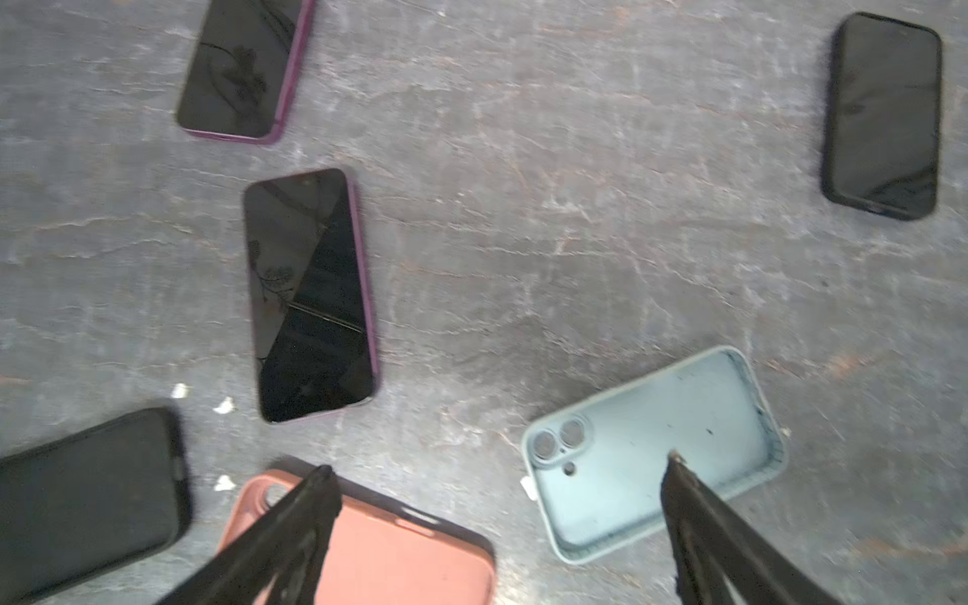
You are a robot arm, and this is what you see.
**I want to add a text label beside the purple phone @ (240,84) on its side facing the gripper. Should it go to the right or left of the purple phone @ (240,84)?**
right

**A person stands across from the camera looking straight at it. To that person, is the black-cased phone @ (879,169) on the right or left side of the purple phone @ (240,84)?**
left

